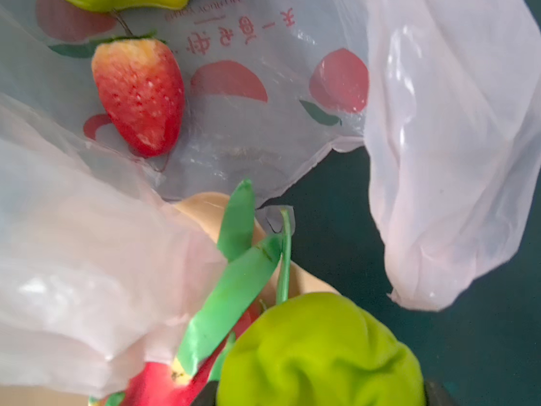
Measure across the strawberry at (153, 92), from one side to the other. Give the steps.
True span: about 5.5 cm
Edges: (104, 107), (183, 84)
Apparent span = sqrt((183 - 104)^2 + (107 - 84)^2) = 82 px
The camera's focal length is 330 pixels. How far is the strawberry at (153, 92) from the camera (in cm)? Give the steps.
Distance = focal length * true span / apparent span = 330 * 5.5 / 82 = 22.1 cm
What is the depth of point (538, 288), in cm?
29.1
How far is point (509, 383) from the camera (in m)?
0.278
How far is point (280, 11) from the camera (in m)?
0.279
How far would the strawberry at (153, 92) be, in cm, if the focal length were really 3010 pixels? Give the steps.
Distance = focal length * true span / apparent span = 3010 * 5.5 / 82 = 201.9 cm
